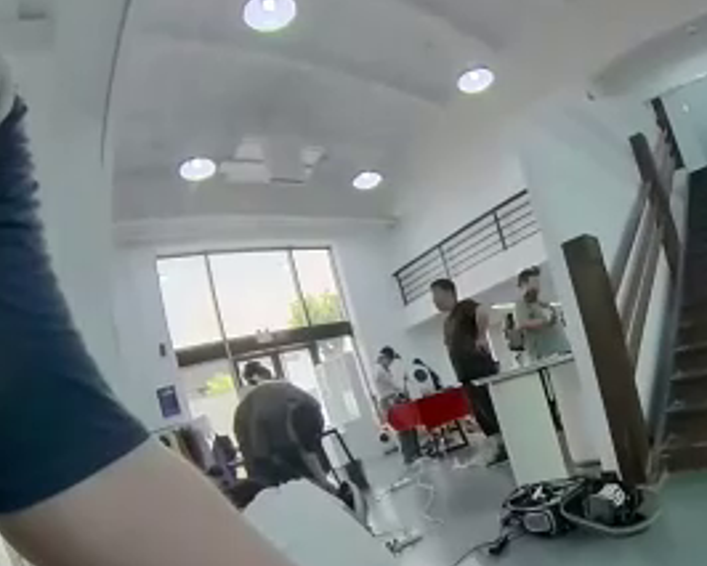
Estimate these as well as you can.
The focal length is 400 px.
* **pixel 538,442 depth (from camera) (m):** 1.8
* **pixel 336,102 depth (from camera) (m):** 6.7
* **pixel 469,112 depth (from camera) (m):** 7.3
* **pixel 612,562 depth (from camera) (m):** 0.9
